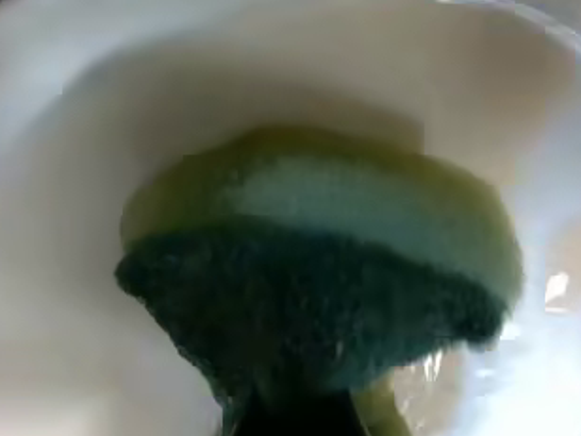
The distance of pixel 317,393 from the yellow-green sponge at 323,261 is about eighteen millimetres.
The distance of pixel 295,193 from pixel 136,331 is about thirty-six millimetres.
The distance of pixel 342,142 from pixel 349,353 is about thirty-three millimetres.
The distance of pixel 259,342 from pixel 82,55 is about forty-six millimetres.
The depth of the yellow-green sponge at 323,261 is eighty-seven millimetres.
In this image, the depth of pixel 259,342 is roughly eighty-seven millimetres.
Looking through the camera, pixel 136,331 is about one hundred two millimetres away.
